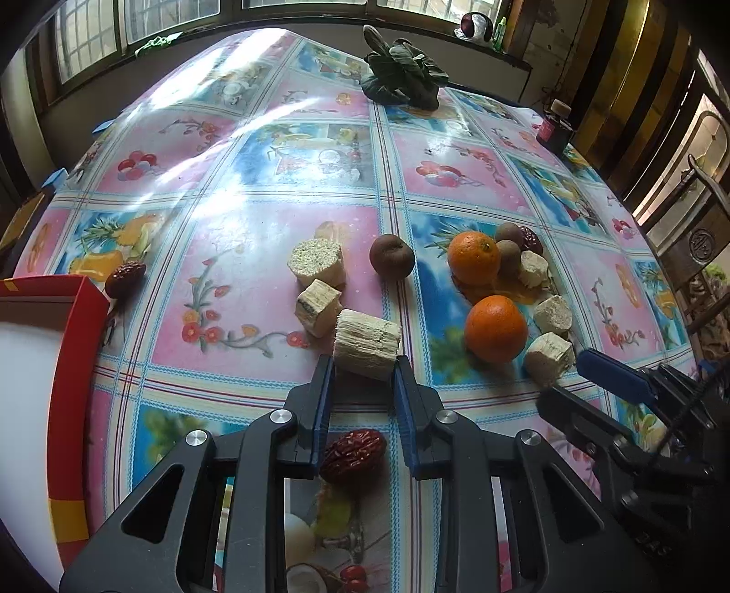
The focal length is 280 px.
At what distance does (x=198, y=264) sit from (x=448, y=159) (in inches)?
9.46

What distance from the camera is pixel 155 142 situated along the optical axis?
0.653ft

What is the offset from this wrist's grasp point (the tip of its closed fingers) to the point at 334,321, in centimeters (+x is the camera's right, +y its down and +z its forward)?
(-1.3, -2.3, 0.4)

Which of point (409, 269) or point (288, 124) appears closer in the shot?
point (409, 269)

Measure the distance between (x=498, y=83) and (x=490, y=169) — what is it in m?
1.23

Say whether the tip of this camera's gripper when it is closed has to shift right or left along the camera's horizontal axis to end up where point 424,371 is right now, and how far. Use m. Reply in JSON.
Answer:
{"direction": "right", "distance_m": 0.032}

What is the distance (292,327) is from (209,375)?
49 millimetres

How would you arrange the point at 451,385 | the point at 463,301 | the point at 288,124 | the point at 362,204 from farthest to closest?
the point at 288,124
the point at 362,204
the point at 463,301
the point at 451,385

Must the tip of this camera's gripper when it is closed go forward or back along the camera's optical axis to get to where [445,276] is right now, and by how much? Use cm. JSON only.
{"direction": "forward", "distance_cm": 3.8}

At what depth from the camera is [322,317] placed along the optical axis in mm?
122

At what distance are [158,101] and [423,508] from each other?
0.44 meters

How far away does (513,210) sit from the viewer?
218 millimetres

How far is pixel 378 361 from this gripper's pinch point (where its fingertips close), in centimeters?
2.0

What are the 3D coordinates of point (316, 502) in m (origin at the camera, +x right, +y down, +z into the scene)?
(-0.019, 0.087, 0.095)

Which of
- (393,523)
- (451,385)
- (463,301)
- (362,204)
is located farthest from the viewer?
(362,204)

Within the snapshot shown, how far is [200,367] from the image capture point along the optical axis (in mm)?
120

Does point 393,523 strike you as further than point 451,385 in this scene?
No

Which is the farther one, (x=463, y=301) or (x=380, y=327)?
(x=463, y=301)

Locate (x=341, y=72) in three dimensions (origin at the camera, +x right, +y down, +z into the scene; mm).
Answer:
(-32, -375, 355)

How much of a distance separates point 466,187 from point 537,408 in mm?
187

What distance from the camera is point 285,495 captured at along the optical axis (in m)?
0.10

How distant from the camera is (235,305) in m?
0.14

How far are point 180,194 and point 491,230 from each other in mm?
251

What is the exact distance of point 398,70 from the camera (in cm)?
29.6

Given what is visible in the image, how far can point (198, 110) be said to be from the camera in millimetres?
226

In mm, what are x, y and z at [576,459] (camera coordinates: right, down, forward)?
(129, 97, 110)

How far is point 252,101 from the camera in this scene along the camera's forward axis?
26.2 cm
